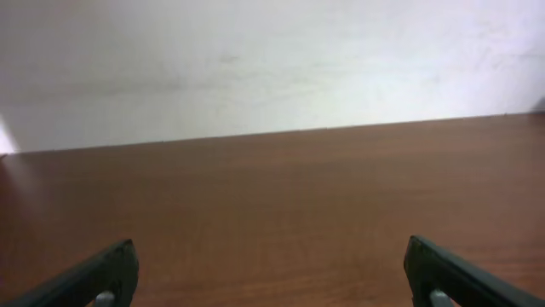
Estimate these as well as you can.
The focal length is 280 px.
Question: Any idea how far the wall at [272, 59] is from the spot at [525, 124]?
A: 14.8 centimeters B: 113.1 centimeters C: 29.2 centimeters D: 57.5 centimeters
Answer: D

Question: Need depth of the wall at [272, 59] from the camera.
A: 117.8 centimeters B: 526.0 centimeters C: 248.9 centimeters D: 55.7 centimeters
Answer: D

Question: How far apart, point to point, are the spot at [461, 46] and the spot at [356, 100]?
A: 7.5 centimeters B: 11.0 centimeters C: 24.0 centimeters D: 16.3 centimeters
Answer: C

